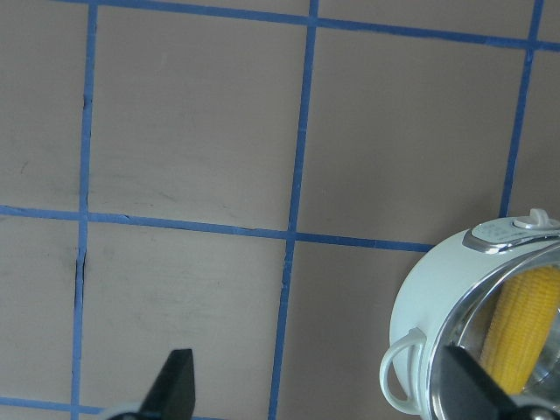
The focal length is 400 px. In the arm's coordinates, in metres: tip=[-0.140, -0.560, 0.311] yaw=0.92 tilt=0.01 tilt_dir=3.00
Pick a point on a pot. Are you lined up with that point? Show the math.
Pot: pixel (437, 290)
Spot straight below the gripper: (294, 234)
Offset right in the picture ≈ 0.131 m
Offset up in the picture ≈ -0.041 m
Picture right, in the arm's axes = (cos(yaw), sin(yaw)) = (cos(0.92), sin(0.92)) = (0.606, 0.796)
Picture up, in the arm's axes = (-sin(yaw), cos(yaw)) = (-0.796, 0.606)
Move = offset right * picture right + offset up * picture up = 0.131 * (0.606, 0.796) + (-0.041) * (-0.796, 0.606) = (0.112, 0.079) m
Goal = tip + move = (-0.140, -0.560) + (0.112, 0.079) = (-0.028, -0.481) m
Distance to move = sqrt(0.112^2 + 0.079^2) = 0.137 m
Lined up (within 0.02 m)? 0.137 >= 0.02, so no
